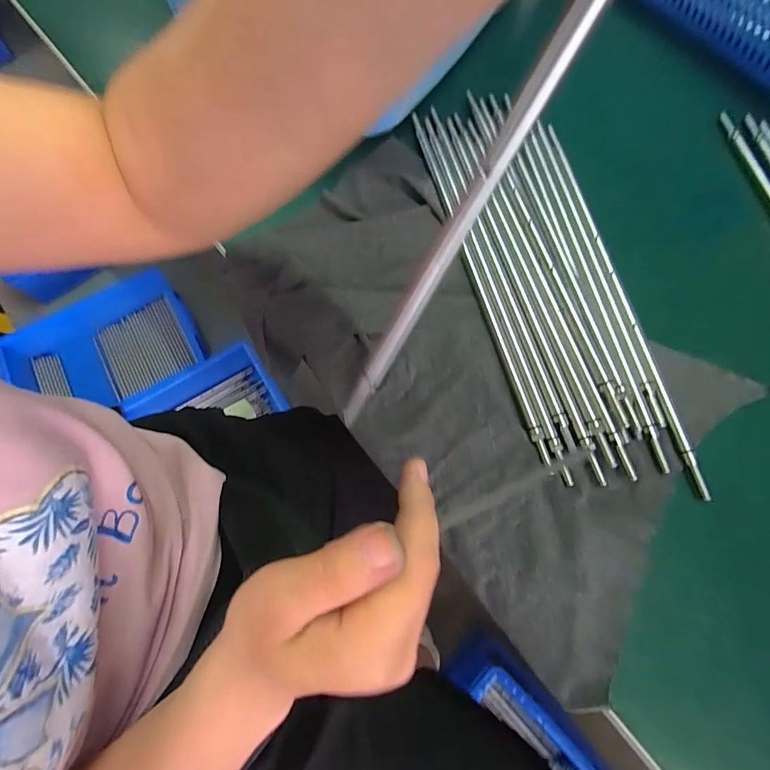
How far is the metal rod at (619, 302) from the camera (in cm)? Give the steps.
Endpoints: (547, 144), (701, 498)
Actual size ≈ 25.1 cm
Size in the image = sqrt((701 - 547)^2 + (498 - 144)^2) = 386 px
Focal length ≈ 420 px
Depth = focal length * actual size / size in the image = 420 * 25.1 / 386 = 27.3 cm
